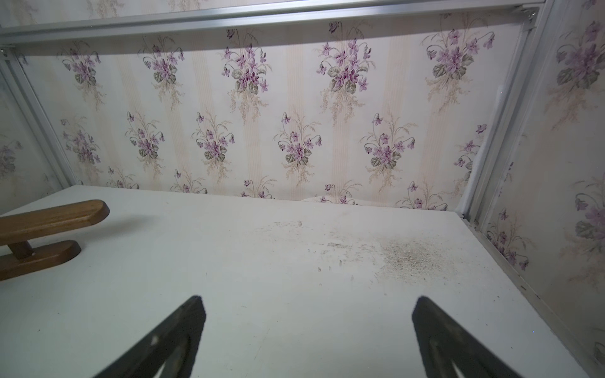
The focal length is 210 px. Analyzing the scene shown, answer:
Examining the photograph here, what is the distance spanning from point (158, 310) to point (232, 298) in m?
0.102

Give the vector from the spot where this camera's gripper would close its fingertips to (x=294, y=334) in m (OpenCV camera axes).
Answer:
(-0.013, 0.123, 0.174)

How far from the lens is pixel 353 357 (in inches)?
9.69

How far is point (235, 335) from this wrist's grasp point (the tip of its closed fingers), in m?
0.232

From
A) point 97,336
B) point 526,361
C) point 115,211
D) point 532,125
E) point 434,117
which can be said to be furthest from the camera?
point 115,211

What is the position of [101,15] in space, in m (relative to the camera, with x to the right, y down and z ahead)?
(-0.485, -0.384, 0.505)

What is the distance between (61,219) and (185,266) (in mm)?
229

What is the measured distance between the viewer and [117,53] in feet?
1.739

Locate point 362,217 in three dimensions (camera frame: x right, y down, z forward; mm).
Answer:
(136, 65, 494)

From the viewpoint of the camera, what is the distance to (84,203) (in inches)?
15.66

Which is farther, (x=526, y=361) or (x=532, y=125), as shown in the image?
(x=532, y=125)

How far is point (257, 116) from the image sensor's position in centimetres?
54.6

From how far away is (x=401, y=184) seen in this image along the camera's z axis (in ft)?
1.832

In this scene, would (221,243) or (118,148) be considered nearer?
(221,243)

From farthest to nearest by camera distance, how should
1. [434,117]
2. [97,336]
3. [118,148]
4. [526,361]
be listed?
1. [118,148]
2. [434,117]
3. [97,336]
4. [526,361]

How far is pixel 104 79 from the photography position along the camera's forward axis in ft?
1.836

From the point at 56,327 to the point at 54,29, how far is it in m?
0.627

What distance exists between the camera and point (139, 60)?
0.530 metres

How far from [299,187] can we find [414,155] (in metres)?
0.307

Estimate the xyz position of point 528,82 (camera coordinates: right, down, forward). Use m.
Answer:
(0.425, -0.187, 0.400)

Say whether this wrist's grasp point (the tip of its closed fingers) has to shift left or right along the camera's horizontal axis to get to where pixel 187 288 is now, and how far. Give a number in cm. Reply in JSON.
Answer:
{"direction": "left", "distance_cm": 18.4}

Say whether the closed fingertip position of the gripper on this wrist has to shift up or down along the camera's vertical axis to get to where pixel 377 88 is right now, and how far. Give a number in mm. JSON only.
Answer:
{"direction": "up", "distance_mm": 262}

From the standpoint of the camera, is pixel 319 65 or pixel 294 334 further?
pixel 319 65

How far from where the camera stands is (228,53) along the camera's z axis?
49.7cm

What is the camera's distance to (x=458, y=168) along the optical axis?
51.9cm

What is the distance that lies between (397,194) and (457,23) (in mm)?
356

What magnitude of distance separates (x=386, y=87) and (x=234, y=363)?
1.767 ft
